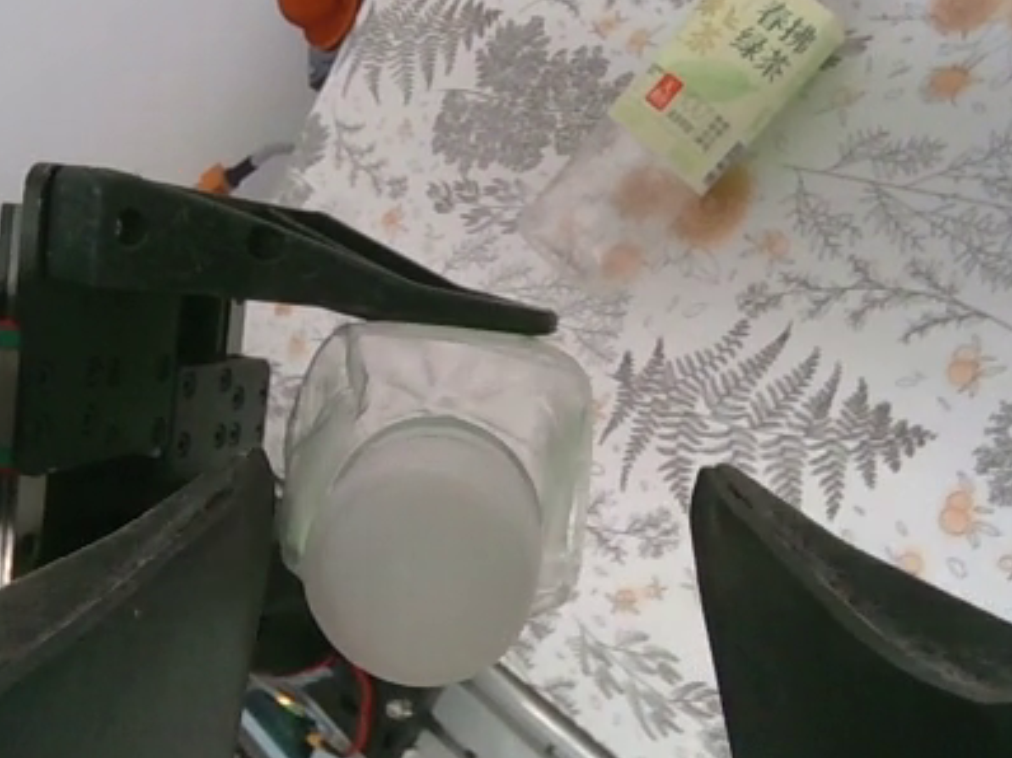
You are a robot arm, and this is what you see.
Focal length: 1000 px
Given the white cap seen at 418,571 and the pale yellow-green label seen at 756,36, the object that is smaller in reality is the white cap.
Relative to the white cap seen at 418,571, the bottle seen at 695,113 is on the right in the image.
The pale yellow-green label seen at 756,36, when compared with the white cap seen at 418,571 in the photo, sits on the right.
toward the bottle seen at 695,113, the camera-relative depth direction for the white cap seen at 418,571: farther
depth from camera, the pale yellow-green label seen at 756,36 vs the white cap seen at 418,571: farther
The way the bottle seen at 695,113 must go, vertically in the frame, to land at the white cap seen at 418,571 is down.
